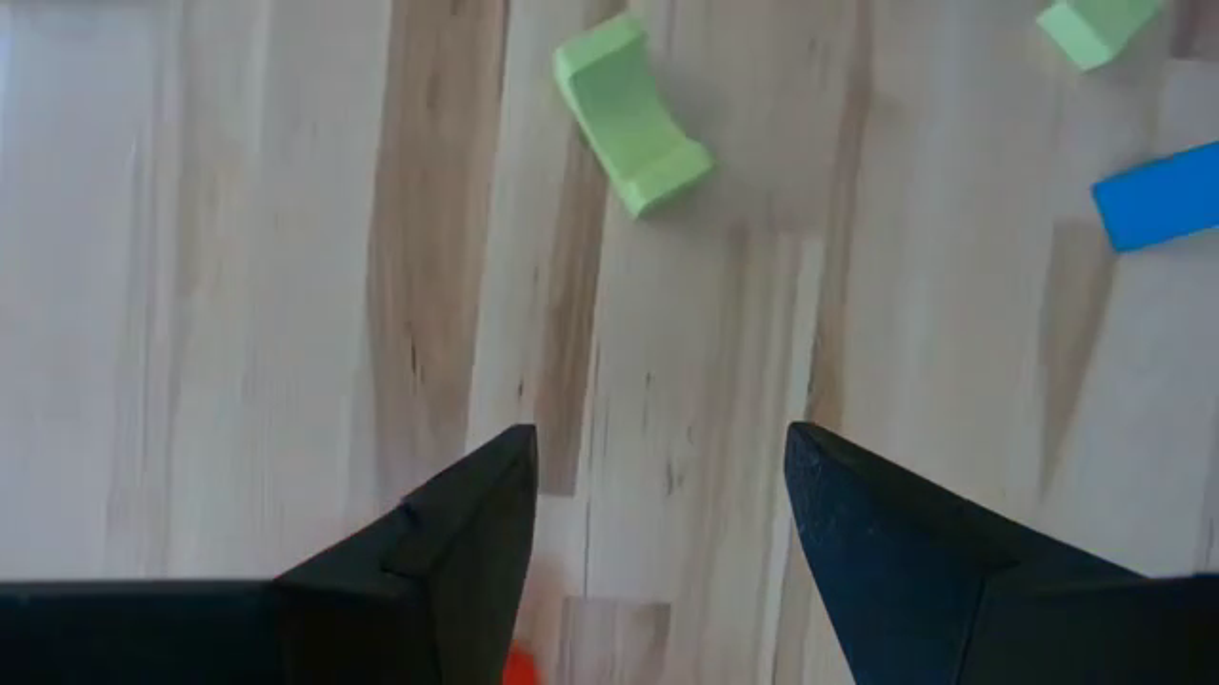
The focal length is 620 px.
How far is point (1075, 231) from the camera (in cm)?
24.8
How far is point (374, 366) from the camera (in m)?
0.23
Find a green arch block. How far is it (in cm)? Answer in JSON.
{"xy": [635, 139], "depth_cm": 22.4}
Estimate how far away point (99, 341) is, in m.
0.22
